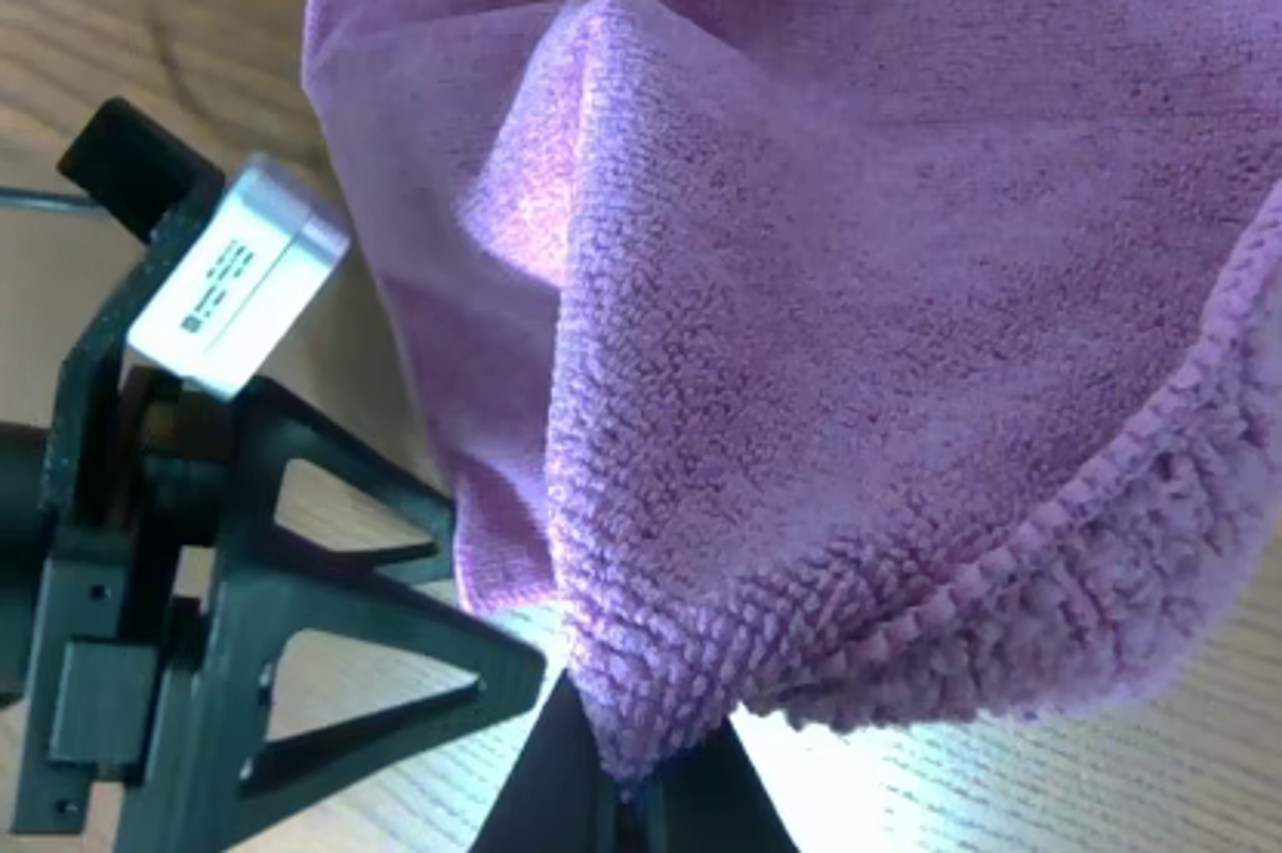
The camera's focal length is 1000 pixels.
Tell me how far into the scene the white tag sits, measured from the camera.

Estimated at 19.3 centimetres.

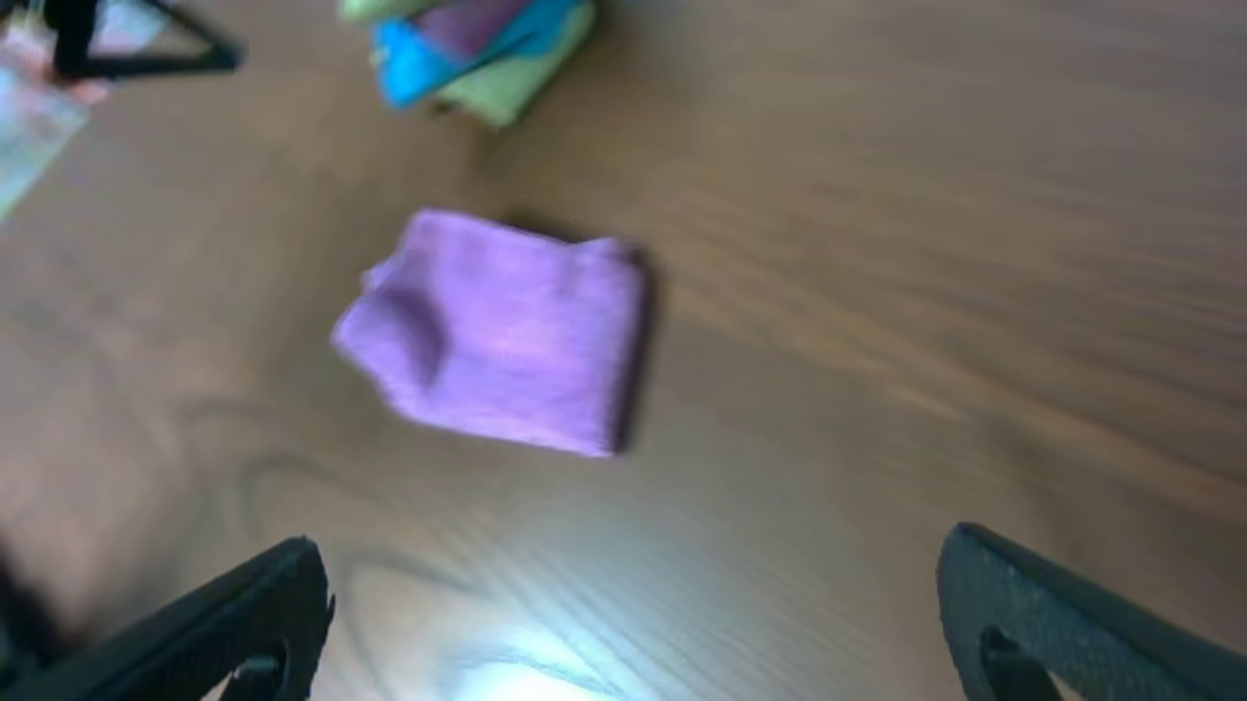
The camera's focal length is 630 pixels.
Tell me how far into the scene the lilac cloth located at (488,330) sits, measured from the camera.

Estimated at 33.5 centimetres.

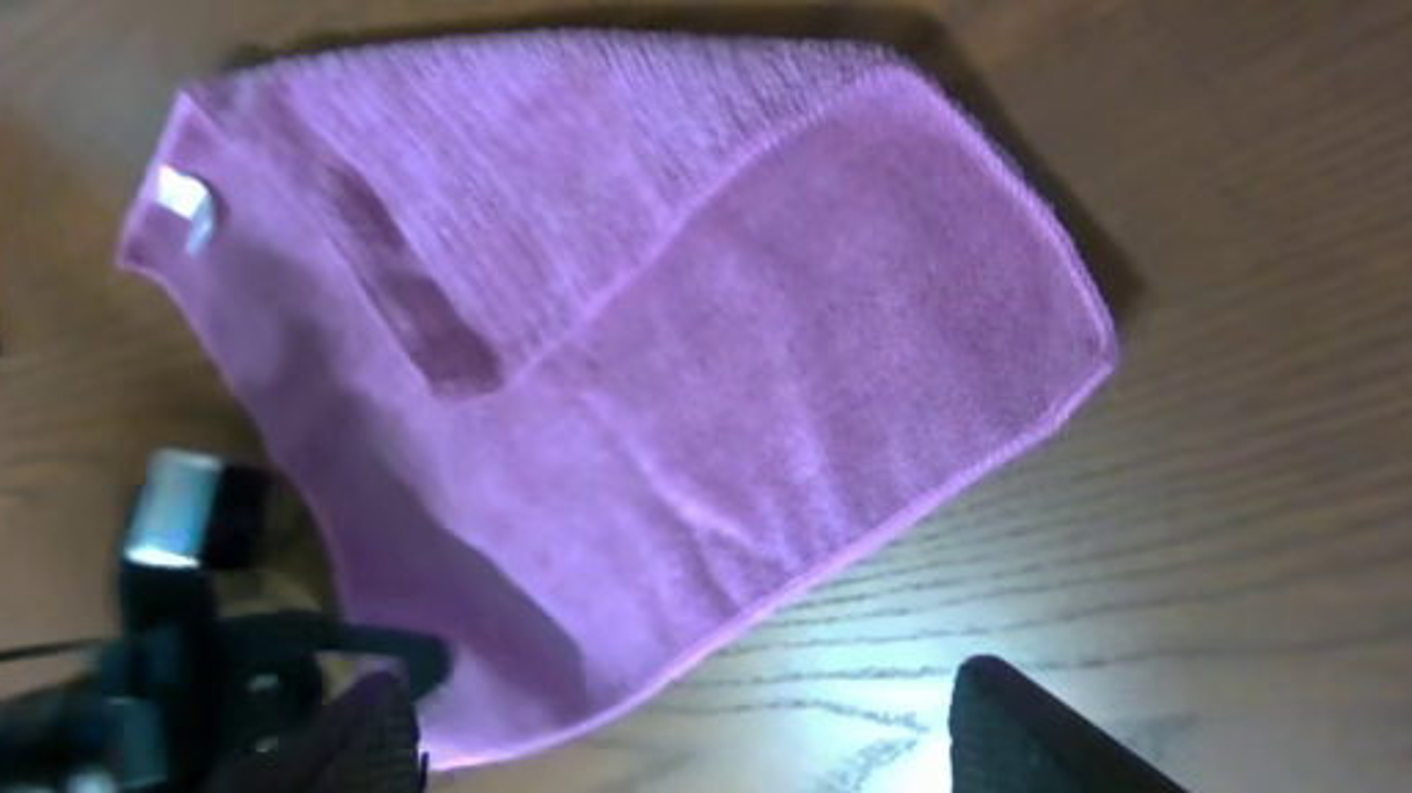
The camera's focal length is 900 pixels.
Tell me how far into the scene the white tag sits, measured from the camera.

Estimated at 37.7 centimetres.

